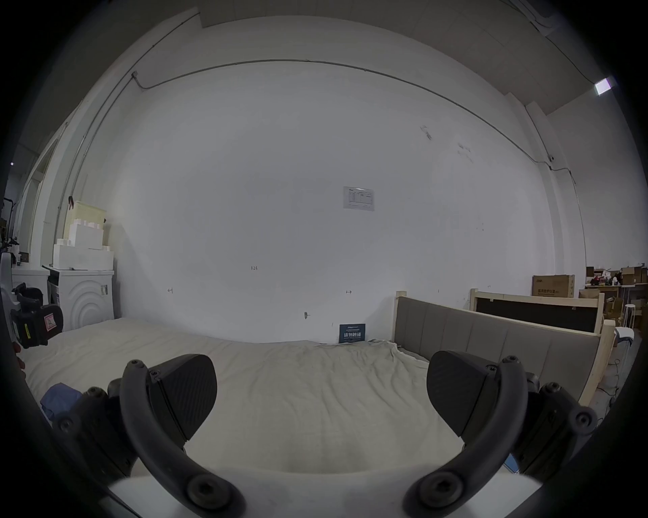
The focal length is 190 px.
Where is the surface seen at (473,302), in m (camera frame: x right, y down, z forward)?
(1.315, 0.380, 1.335)

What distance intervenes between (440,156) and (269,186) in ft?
5.109

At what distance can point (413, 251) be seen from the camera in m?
1.314

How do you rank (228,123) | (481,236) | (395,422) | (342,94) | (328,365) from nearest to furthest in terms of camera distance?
1. (395,422)
2. (328,365)
3. (228,123)
4. (342,94)
5. (481,236)

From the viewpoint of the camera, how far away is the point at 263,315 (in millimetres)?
1147

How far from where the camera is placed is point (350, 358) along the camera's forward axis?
0.900 meters

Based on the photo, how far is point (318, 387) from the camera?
630 millimetres

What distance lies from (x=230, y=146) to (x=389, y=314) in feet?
5.593

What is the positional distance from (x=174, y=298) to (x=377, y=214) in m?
1.563

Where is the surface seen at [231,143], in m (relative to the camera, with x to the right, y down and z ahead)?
(-0.708, -0.891, 1.181)

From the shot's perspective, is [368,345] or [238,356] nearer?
[238,356]

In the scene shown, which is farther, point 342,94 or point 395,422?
point 342,94

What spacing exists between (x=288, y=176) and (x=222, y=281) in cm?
83.0

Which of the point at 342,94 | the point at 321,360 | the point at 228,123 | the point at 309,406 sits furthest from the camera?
the point at 342,94

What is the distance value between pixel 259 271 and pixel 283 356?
543 mm

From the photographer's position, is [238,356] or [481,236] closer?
[238,356]

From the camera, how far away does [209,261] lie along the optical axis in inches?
44.20

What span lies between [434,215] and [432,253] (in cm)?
31.9

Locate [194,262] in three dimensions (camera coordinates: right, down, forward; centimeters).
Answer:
(-87.3, 2.2, 110.7)

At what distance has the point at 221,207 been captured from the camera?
3.784 ft

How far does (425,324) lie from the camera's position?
828mm

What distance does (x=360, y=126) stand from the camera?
133.1 cm

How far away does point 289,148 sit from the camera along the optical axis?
48.78 inches
